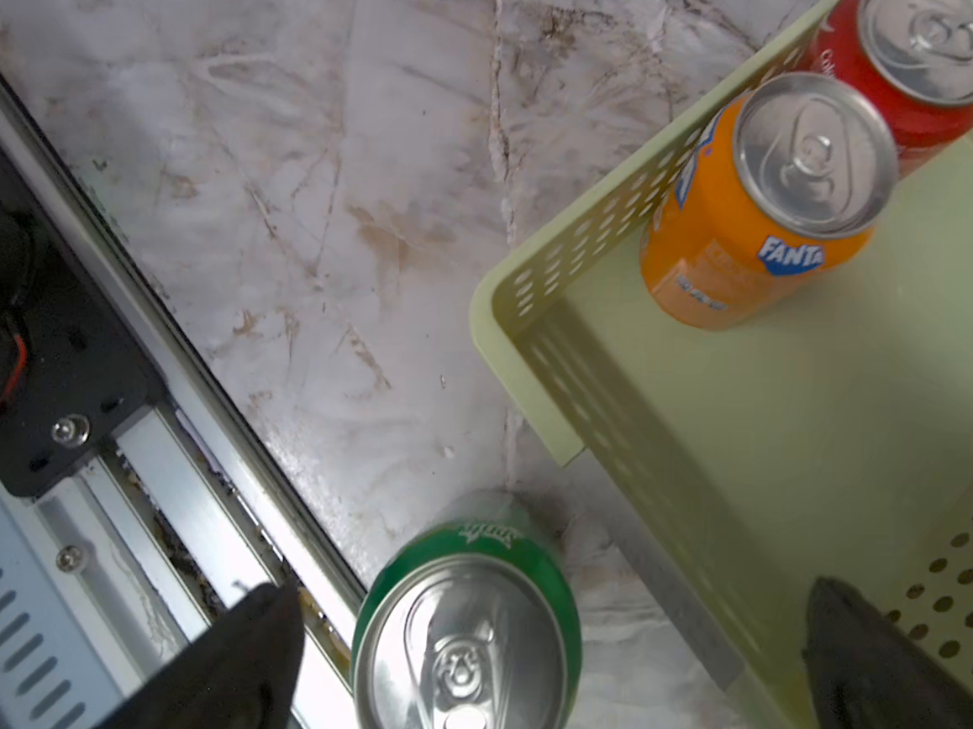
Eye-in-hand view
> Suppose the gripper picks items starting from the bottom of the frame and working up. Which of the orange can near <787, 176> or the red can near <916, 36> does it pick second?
the red can
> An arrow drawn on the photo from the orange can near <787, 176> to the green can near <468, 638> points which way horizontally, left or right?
left
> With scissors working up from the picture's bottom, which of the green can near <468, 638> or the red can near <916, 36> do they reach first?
the green can
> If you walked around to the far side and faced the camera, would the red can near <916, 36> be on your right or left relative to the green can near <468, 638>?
left
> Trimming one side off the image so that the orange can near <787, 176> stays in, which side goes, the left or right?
left
